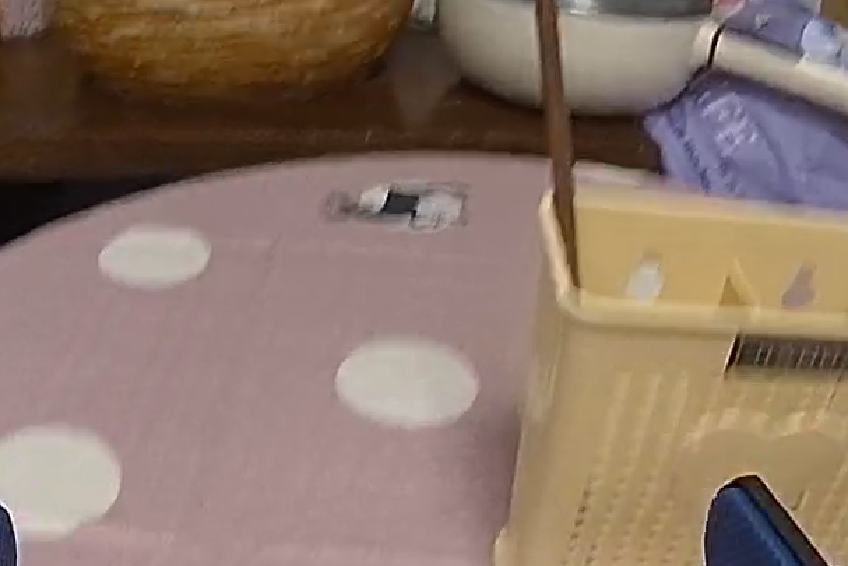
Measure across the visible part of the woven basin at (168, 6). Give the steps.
Actual size ≈ 34.5 cm
Opposite edges: (53, 6), (411, 6)
Size in pixels = 411 − 53 = 358 px
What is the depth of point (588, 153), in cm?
75.2
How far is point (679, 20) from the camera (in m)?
0.734
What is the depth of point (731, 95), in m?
0.775
